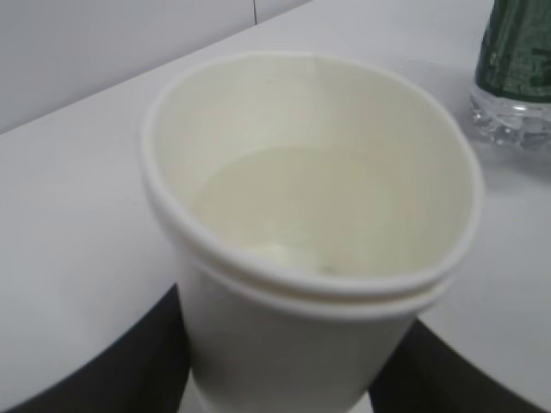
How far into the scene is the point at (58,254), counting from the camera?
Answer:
196 millimeters
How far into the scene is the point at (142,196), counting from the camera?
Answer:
225 millimeters
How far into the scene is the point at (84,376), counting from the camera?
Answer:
74 millimeters
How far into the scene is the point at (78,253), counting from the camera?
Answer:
196 millimeters
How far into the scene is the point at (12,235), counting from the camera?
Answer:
207 millimeters
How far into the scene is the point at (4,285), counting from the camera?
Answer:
183 millimeters
